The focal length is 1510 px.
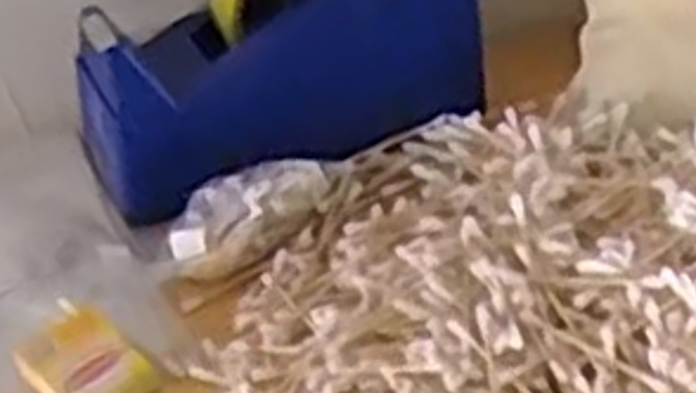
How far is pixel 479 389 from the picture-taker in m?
0.614

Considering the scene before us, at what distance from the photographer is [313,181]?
0.732m

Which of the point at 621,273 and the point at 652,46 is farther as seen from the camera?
the point at 652,46

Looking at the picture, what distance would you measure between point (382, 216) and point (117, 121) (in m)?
0.133

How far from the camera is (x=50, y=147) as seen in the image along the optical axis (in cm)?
79.1

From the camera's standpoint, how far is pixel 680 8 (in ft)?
2.474

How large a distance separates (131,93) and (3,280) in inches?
4.26

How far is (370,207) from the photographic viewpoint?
0.740 m

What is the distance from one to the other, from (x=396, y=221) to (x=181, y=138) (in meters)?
0.110

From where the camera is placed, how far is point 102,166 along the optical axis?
30.00 inches

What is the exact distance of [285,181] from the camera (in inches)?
28.32

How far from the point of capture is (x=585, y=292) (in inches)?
24.64

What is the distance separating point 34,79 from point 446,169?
8.73 inches

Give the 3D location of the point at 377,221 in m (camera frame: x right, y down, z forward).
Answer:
(0.014, 0.012, 0.721)

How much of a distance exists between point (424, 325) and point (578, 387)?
0.243 ft

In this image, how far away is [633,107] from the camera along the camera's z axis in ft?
2.507

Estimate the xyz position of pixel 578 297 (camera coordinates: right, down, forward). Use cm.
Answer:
(9.7, 4.2, 62.7)

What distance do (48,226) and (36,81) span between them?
0.089 meters

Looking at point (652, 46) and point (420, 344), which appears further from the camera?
point (652, 46)

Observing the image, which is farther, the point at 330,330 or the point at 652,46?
the point at 652,46

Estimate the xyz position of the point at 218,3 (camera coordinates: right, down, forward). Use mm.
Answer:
(-63, -95, 751)
